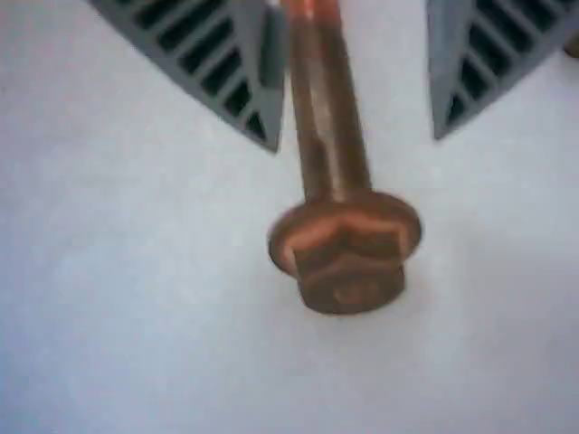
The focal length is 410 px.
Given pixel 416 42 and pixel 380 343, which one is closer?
pixel 416 42

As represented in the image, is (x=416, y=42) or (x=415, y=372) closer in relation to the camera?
(x=416, y=42)

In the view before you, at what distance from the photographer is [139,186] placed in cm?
14.4

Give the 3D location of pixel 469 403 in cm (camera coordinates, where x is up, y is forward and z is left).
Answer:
(-8.9, 19.2, -8.8)

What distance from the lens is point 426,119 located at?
12.9cm

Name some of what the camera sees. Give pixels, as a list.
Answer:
- bolt (348, 249)

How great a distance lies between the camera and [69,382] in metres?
0.192

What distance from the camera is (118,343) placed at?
0.181 meters

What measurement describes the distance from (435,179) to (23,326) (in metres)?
0.178

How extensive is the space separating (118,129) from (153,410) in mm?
140

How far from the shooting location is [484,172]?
0.449 feet

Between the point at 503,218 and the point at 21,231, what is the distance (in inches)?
6.91

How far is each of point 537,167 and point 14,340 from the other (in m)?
0.218

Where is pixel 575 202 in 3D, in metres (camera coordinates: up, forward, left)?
(0.003, 0.140, -0.101)

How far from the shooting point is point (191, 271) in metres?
0.161

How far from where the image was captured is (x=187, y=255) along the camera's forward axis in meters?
0.157

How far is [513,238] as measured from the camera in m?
0.148
